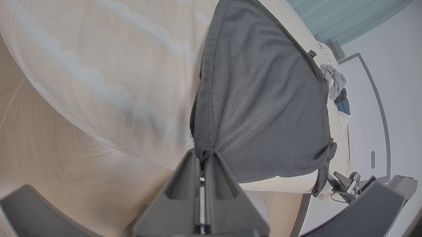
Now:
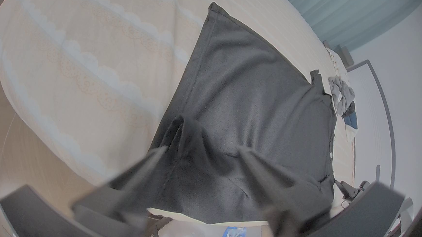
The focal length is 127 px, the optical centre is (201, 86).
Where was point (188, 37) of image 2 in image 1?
[203, 4]
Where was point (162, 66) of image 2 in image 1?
[185, 20]
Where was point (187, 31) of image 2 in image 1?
[202, 0]
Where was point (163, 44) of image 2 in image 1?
[184, 5]
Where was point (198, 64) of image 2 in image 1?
[214, 23]
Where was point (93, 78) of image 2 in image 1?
[124, 20]
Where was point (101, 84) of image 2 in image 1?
[133, 24]
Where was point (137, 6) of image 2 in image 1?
out of view
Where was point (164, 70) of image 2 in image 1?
[188, 22]
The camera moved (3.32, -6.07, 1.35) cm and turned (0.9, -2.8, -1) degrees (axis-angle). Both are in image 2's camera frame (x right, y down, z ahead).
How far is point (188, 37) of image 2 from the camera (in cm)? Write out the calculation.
Match in image 1: (203, 4)
Lens distortion: too large to triangulate
Depth by eye ≈ 17.0 cm
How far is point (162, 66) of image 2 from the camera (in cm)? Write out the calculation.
Match in image 1: (185, 20)
Lens distortion: too large to triangulate
Depth by eye ≈ 13.8 cm
